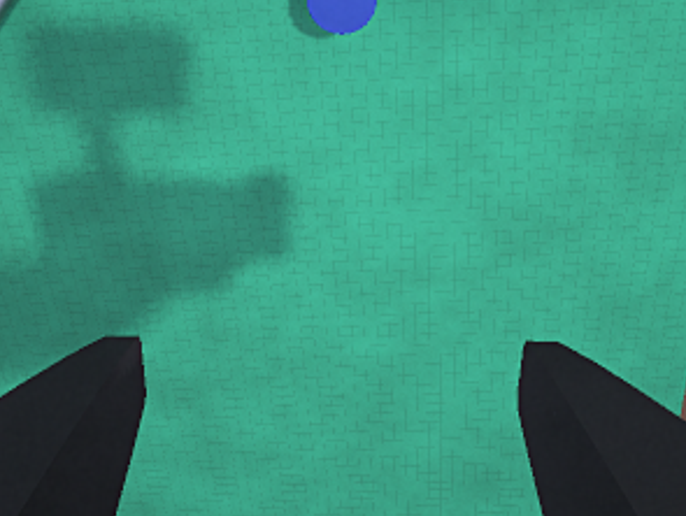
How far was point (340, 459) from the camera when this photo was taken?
57.4 centimetres

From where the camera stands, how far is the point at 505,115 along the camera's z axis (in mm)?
420

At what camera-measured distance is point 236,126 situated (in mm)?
427

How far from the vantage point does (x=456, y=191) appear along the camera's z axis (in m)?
0.45

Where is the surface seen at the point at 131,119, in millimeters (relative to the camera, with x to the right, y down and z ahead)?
(-130, -86, 426)

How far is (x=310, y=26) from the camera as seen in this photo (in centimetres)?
39.3

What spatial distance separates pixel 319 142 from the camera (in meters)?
0.43

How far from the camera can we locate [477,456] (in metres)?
0.57

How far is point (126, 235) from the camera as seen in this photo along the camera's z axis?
18.53 inches

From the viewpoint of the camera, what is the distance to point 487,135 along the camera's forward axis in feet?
1.40
